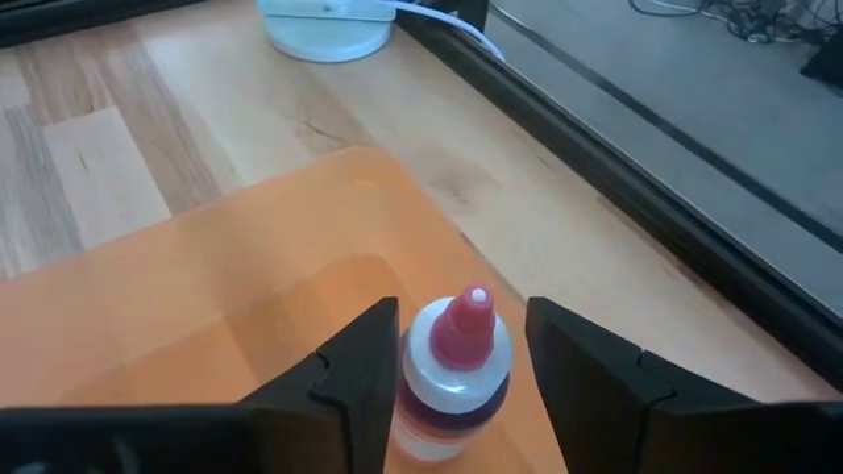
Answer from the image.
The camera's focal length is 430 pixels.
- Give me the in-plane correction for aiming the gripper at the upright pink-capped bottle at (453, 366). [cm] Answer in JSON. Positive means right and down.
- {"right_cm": -0.3, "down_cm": 0.9}
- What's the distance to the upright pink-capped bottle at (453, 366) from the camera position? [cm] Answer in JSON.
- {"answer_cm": 10.3}
